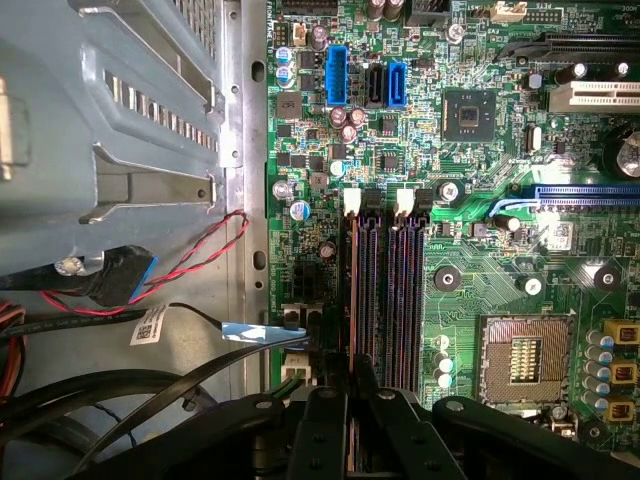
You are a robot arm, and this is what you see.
Of the metal drive cage at <131, 120> and the socket at <517, 358>, the one nearer the lens is the metal drive cage.
Along the camera's viewing axis, the surface at <106, 160> is 7 centimetres out.
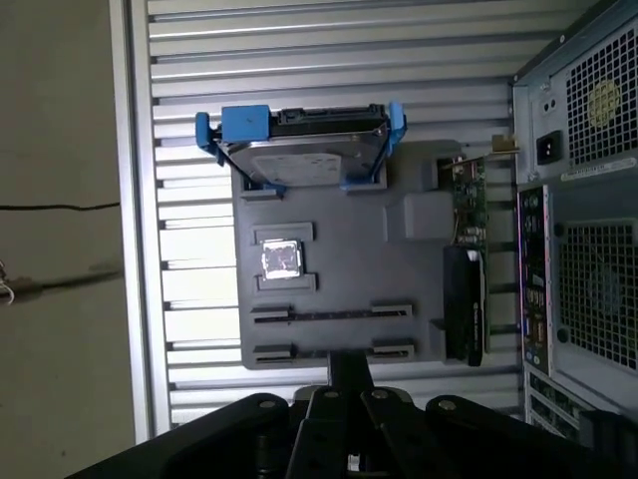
Of the blue-railed hard drive at <300, 161> and the surface at <50, 432>, the one nearer the lens is the blue-railed hard drive at <300, 161>.
Along the camera's viewing axis, the matte grey moulded tray at <339, 250> is 37 centimetres out.
